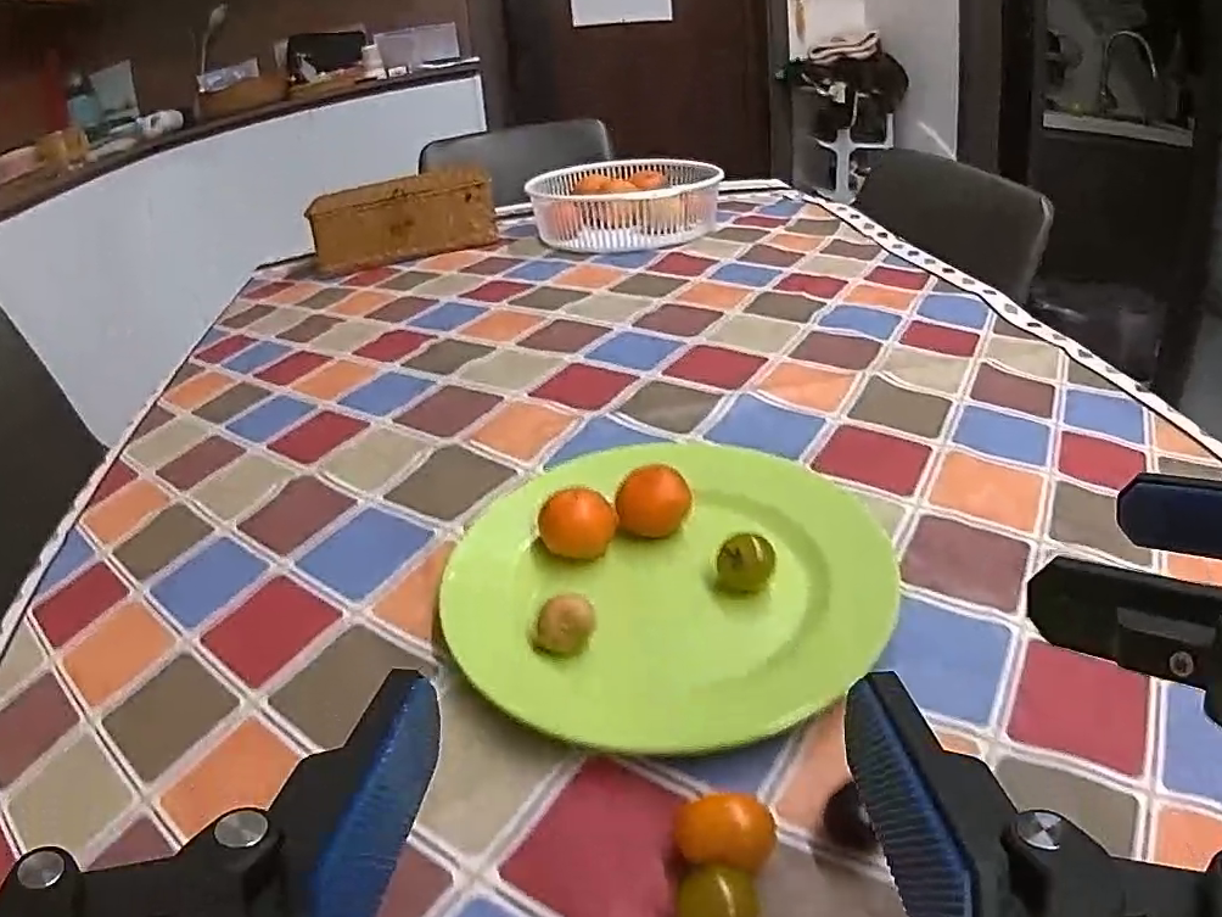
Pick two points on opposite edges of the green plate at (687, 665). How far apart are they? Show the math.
True size ≈ 21.6 cm
Opposite edges: (439, 599), (898, 599)
Size in pixels = 898 − 439 = 459 px
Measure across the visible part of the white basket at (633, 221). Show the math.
True size ≈ 23.3 cm
Opposite edges: (535, 216), (718, 194)
Size in pixels = √((718 − 535)² + (216 − 194)²) = 184 px
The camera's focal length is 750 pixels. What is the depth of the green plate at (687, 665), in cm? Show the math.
Distance from the camera = focal length × true size / size in pixels = 750 × 21.6 / 459 = 35.3 cm
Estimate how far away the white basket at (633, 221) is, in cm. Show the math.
Distance from the camera = focal length × true size / size in pixels = 750 × 23.3 / 184 = 95.0 cm
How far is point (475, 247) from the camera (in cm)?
95.8
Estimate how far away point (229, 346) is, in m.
0.747
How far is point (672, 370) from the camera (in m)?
0.583
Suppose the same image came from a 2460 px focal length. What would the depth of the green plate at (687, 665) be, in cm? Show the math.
Distance from the camera = focal length × true size / size in pixels = 2460 × 21.6 / 459 = 115.8 cm
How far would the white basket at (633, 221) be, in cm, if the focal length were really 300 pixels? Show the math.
Distance from the camera = focal length × true size / size in pixels = 300 × 23.3 / 184 = 38.0 cm
